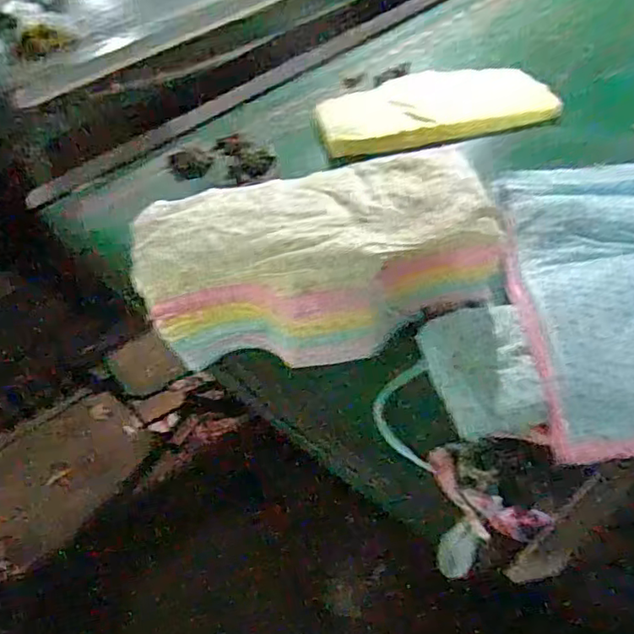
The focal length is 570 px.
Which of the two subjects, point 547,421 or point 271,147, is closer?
point 547,421

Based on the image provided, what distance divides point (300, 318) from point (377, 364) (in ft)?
0.483

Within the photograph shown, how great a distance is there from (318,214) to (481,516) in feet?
1.622

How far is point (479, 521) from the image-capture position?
2.383 feet

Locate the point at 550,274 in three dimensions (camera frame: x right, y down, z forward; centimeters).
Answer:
(37.1, -5.6, 100.9)

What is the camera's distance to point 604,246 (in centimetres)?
107.4

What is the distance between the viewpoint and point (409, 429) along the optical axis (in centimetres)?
83.1

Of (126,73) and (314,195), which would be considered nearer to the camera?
(314,195)

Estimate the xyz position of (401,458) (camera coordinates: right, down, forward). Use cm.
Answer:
(11.7, 20.5, 81.0)

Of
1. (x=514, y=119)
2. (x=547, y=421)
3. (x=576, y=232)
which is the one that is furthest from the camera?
(x=514, y=119)

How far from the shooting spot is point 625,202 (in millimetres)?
1136

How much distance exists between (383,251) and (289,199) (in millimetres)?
195

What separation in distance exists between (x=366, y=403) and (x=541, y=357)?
0.822 ft

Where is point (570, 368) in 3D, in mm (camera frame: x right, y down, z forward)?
(343, 79, 837)

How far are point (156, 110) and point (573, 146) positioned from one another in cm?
120.0

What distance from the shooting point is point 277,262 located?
2.698 ft

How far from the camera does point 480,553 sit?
70.9cm

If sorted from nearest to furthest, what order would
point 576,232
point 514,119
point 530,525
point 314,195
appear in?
1. point 530,525
2. point 314,195
3. point 576,232
4. point 514,119

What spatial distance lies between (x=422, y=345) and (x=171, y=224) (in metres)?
0.427

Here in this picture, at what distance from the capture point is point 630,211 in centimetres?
111.8

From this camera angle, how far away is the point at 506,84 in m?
1.544

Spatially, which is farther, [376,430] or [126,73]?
[126,73]

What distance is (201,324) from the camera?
0.916 metres
